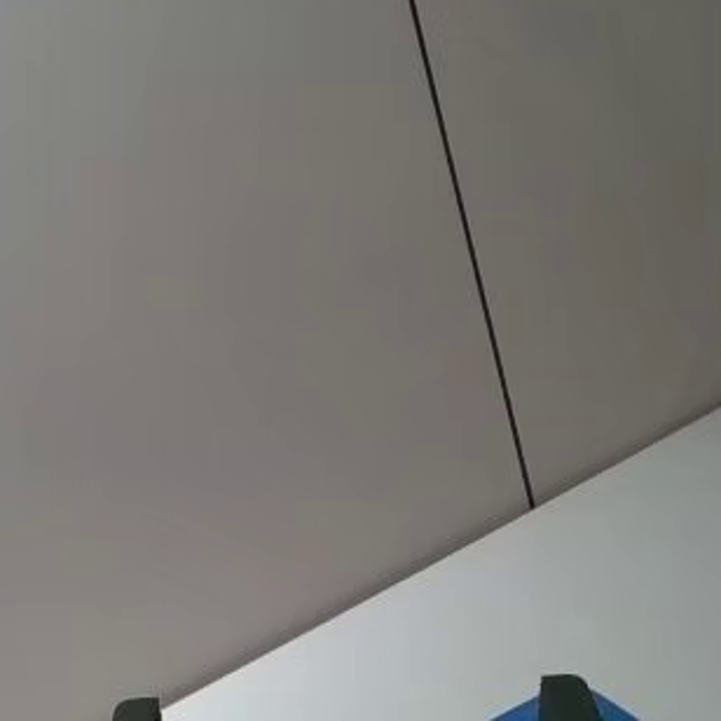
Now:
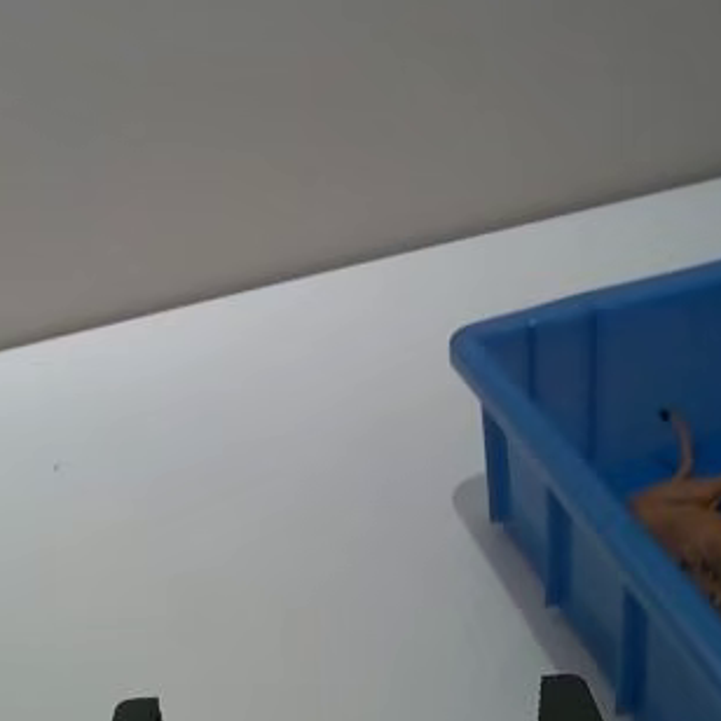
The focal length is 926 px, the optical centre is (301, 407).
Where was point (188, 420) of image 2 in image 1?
out of view
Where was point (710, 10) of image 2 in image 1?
[404, 416]
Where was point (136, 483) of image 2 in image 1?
out of view
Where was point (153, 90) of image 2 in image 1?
out of view
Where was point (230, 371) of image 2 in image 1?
out of view
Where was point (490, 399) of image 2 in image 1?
out of view
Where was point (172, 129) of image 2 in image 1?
out of view
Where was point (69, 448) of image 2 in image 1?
out of view
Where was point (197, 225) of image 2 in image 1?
out of view
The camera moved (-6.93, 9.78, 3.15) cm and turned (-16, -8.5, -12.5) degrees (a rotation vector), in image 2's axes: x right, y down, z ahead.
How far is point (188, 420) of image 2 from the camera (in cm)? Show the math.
In image 1: out of view, so can't triangulate
Depth ≈ 41.7 cm
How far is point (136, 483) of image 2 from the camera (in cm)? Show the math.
In image 1: out of view, so can't triangulate
Depth ≈ 37.9 cm
